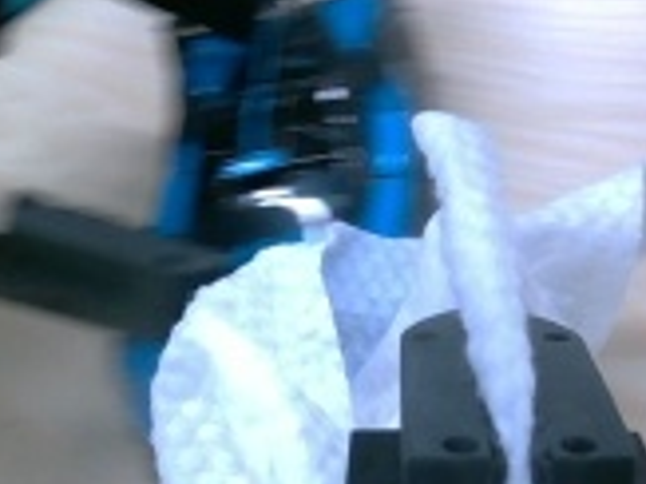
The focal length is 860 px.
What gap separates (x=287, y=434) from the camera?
91 millimetres

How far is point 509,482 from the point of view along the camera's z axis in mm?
74

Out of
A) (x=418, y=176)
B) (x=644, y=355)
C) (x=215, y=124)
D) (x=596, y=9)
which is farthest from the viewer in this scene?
(x=596, y=9)

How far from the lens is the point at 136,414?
166 mm

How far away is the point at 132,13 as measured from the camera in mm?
342

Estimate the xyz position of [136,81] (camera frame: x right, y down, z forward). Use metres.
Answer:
(-0.062, -0.053, 0.305)

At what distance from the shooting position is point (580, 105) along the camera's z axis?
0.214 meters

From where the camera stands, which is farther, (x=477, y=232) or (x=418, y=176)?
(x=418, y=176)

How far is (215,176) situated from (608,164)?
0.089 meters

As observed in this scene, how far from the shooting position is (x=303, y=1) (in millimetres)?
233

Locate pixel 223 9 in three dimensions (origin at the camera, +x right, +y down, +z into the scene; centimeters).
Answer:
(-2.4, -5.8, 22.8)

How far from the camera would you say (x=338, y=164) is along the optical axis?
0.608 feet

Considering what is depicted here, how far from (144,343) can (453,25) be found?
5.78 inches

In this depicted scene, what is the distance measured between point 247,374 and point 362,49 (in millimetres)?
132

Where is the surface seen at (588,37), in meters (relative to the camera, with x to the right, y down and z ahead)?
(0.072, -0.055, 0.231)

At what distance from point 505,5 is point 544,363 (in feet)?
0.624

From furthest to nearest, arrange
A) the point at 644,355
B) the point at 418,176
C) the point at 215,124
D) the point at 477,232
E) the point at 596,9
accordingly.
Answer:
the point at 596,9 > the point at 215,124 > the point at 418,176 > the point at 644,355 > the point at 477,232

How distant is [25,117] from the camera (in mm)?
317

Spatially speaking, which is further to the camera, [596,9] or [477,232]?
[596,9]

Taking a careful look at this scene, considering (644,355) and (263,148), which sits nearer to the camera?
(644,355)

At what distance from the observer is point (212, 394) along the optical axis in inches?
3.87
